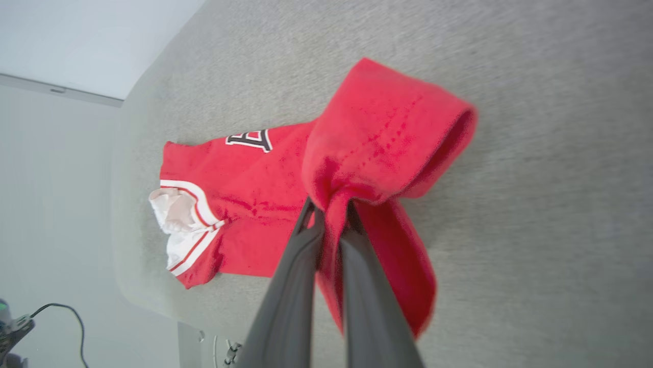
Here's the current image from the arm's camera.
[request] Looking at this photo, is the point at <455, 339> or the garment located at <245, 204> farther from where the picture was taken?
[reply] It's the garment located at <245, 204>.
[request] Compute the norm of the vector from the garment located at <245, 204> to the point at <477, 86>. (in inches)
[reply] roughly 8.8 inches
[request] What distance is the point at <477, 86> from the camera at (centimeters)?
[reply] Depth: 15.5 centimeters.
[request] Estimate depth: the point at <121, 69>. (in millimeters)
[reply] Maybe 728 millimeters.
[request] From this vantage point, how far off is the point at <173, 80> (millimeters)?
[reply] It's about 371 millimeters away.
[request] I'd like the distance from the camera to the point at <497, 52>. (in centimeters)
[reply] Roughly 15.1 centimeters from the viewpoint.
